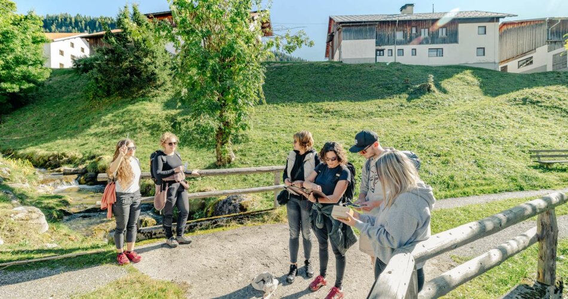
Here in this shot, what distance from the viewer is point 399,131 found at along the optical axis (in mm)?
19641

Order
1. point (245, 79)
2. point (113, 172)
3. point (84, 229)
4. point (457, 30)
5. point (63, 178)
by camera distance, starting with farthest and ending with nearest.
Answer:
1. point (457, 30)
2. point (63, 178)
3. point (245, 79)
4. point (84, 229)
5. point (113, 172)

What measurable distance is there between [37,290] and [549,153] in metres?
19.4

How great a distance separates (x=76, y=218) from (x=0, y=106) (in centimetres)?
2878

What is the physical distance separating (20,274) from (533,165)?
17.5m

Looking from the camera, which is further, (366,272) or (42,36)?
(42,36)

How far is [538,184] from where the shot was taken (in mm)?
11812

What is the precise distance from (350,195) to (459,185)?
30.2 feet

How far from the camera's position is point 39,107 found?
106 feet

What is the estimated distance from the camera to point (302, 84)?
112 feet

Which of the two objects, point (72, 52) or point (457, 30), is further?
point (72, 52)

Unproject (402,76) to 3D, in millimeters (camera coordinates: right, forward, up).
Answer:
(12524, 34312, 7666)

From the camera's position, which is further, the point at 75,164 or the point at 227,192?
the point at 75,164

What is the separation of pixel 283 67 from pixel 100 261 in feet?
118

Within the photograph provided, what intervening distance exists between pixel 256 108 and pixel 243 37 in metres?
15.1

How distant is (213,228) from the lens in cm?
729

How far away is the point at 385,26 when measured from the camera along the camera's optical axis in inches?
1725

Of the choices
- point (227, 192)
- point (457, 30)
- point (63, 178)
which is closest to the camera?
point (227, 192)

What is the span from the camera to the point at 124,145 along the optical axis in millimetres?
5297

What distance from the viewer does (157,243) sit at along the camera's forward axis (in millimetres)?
6312

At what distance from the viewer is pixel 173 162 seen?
5.91 meters

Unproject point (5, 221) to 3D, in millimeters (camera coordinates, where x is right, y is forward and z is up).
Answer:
(-6336, 7402, -1640)

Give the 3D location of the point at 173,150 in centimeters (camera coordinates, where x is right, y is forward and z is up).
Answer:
(-204, 597, -3)
